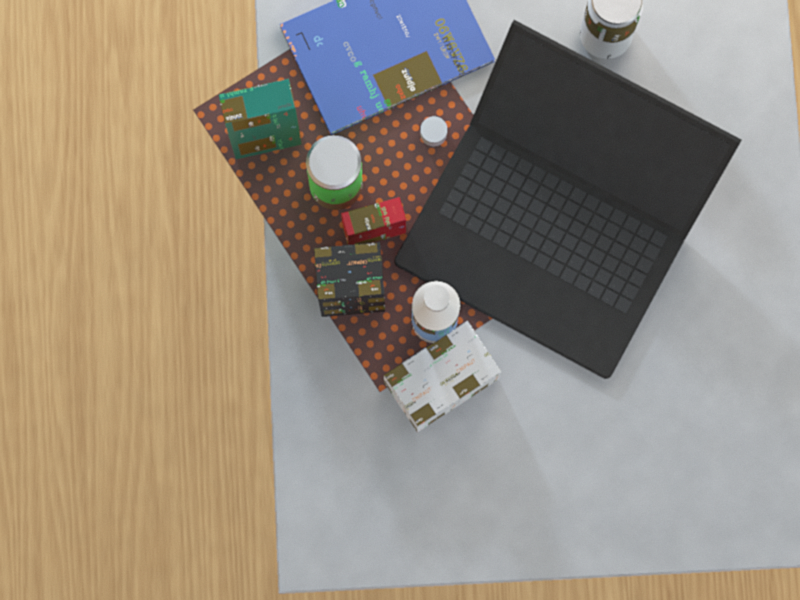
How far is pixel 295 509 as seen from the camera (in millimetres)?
2603

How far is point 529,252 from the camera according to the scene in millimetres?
2647

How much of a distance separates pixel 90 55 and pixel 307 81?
101.9cm

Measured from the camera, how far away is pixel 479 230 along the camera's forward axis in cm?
265.3

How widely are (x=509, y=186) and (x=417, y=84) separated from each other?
0.17m

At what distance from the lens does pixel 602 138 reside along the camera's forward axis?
2.60m

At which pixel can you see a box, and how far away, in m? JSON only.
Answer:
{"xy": [261, 119], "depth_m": 2.528}

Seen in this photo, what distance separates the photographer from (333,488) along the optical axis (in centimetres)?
260.8

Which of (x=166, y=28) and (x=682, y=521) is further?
(x=166, y=28)

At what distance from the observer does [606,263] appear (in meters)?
2.65

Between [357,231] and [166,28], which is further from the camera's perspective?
[166,28]

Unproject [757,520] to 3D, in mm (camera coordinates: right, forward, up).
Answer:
(436, 2603, -269)

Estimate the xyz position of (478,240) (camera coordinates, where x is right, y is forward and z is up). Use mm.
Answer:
(97, 2651, 74)

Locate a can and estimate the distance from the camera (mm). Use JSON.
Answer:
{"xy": [334, 172], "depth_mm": 2553}

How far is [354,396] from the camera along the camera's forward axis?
262.8 centimetres

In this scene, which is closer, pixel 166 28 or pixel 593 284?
pixel 593 284

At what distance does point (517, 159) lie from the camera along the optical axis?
2668mm

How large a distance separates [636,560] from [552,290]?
0.35 metres

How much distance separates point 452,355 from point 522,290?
0.446ft
